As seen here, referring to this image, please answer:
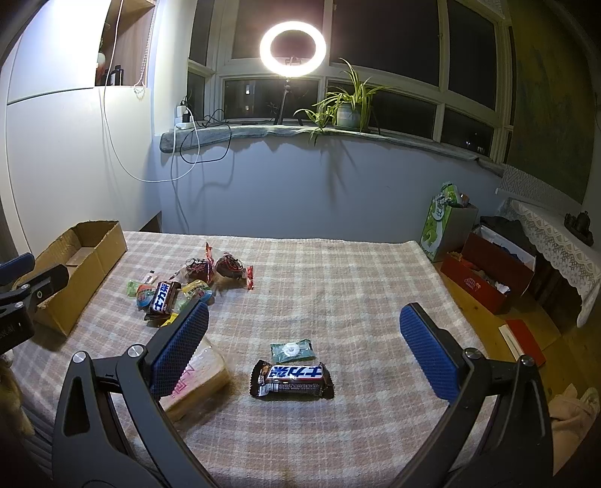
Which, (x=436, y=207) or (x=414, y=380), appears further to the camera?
(x=436, y=207)

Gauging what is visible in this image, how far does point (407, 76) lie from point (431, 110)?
314 millimetres

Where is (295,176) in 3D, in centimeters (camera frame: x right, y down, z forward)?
(-2.4, -21.7, 80.4)

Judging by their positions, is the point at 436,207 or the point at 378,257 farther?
the point at 436,207

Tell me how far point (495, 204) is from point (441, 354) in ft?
3.96

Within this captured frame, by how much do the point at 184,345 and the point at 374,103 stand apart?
5.471 ft

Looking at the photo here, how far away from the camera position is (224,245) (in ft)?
1.39

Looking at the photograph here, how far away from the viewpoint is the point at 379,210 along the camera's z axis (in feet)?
2.84

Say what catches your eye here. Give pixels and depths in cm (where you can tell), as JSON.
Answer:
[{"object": "green carton", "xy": [441, 222], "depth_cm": 77.4}, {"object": "small green candy packet", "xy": [292, 350], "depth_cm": 23.5}, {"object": "red box", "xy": [488, 273], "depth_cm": 63.4}, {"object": "ring light", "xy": [293, 45]}, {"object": "potted plant", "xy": [347, 109], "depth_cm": 69.4}]

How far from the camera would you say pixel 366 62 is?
1.18 m

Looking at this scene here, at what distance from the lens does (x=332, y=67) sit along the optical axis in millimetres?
1198

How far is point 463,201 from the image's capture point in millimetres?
749

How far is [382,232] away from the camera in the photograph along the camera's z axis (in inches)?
35.95

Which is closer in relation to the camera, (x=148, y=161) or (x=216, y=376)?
(x=216, y=376)

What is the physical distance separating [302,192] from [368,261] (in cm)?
49.0

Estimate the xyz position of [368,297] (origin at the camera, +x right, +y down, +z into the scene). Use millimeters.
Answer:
(98, 89, 324)

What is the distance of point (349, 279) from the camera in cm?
35.9

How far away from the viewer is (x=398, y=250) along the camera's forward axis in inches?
17.34
